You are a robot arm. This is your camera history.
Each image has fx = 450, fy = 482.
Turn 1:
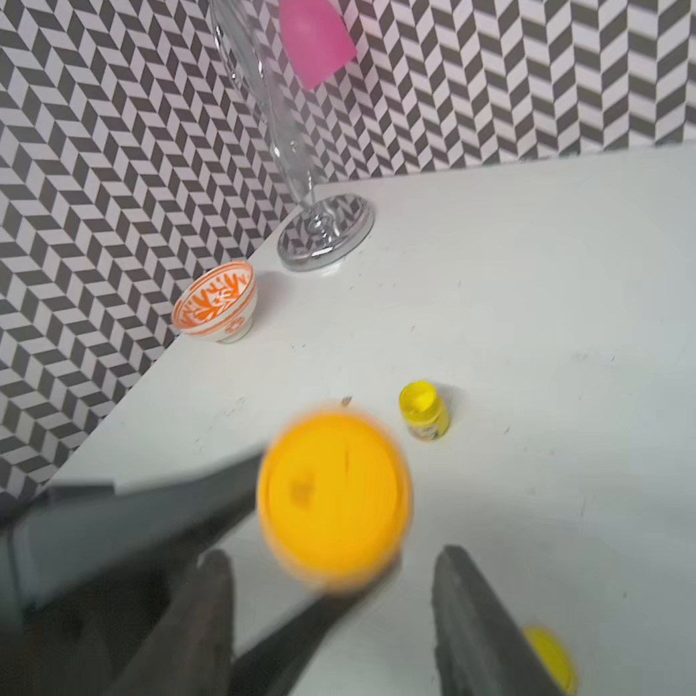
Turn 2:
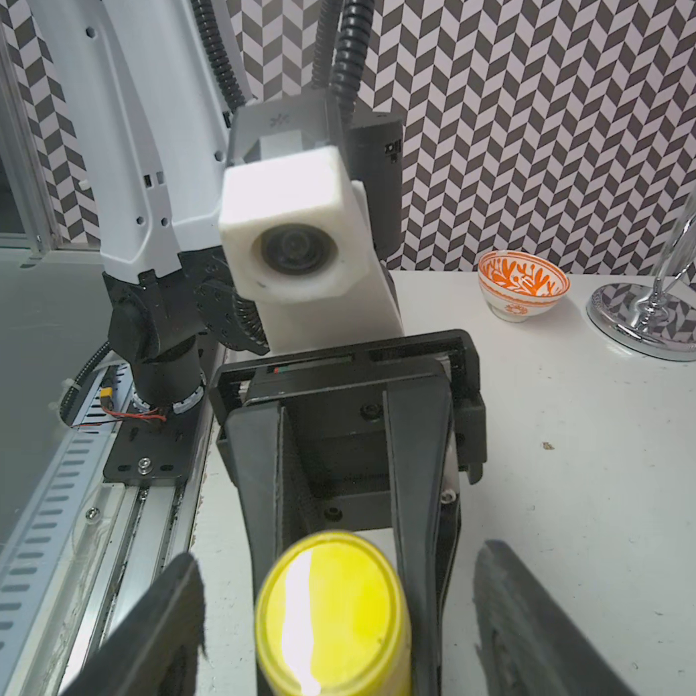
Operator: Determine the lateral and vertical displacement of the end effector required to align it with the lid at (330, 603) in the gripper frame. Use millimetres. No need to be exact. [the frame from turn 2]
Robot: 3 mm to the right / 3 mm down
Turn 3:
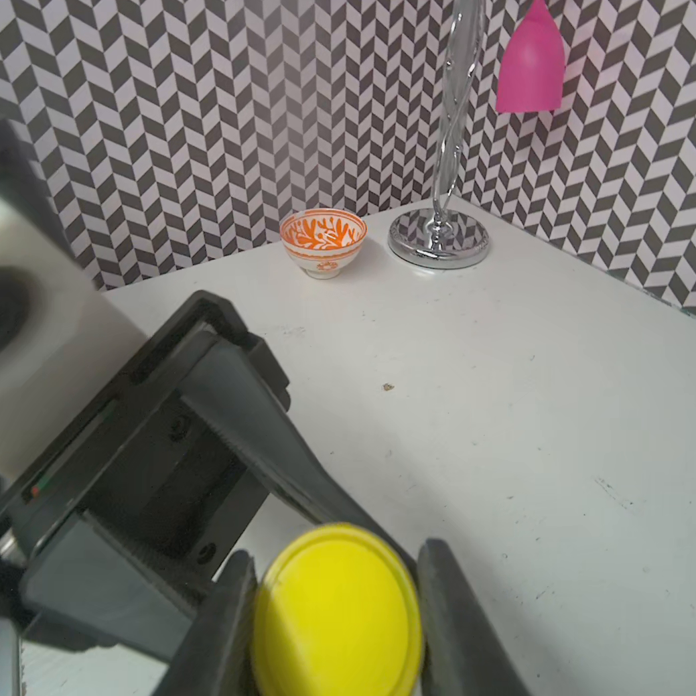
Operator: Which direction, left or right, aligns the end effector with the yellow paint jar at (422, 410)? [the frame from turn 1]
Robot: Right
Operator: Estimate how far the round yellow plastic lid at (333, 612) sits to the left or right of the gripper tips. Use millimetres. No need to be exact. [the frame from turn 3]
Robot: 3 mm to the right
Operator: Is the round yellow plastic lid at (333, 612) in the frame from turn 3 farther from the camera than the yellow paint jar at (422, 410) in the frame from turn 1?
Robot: No
